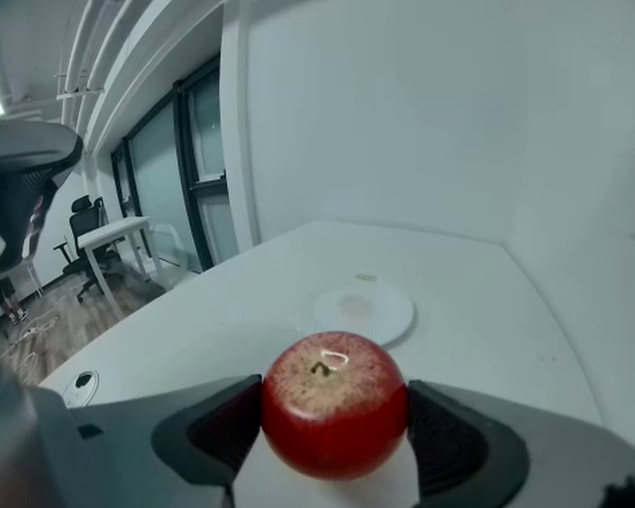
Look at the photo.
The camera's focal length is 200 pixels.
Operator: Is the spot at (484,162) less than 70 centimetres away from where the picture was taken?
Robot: yes
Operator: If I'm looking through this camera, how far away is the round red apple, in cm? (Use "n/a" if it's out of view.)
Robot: 5.8 centimetres
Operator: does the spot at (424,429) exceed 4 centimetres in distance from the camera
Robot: yes
